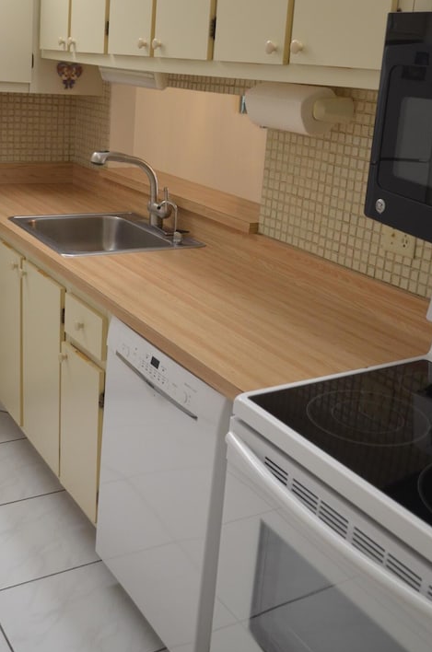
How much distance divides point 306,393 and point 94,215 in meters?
1.72

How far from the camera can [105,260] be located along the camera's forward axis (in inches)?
94.0

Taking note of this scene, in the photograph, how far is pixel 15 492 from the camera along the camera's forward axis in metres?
2.70

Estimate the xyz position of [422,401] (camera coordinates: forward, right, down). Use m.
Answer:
(1.47, 0.40, 0.15)

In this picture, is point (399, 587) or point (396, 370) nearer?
point (399, 587)

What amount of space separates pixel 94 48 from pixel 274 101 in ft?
3.23

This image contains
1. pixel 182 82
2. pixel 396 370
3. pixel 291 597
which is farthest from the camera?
pixel 182 82

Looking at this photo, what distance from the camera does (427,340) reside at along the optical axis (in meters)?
1.83

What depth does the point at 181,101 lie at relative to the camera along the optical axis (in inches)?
119

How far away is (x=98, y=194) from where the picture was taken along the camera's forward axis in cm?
343

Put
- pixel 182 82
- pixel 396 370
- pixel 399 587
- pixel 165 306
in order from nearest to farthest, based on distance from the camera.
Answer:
pixel 399 587
pixel 396 370
pixel 165 306
pixel 182 82

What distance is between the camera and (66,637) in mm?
2077

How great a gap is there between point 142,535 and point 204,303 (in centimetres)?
62

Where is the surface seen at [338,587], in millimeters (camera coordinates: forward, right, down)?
(1212, 192, 409)

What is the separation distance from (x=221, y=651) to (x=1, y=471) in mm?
1477

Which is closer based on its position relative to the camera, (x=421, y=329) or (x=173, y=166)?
(x=421, y=329)

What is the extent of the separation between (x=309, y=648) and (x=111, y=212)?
208 centimetres

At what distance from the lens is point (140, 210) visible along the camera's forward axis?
3.11m

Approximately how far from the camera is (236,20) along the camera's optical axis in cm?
195

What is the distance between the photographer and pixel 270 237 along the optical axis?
97.9 inches

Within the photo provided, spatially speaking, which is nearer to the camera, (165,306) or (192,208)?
(165,306)

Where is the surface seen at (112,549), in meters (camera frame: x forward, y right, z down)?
(2.16, -0.29, 0.62)

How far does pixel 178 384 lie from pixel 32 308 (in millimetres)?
1081
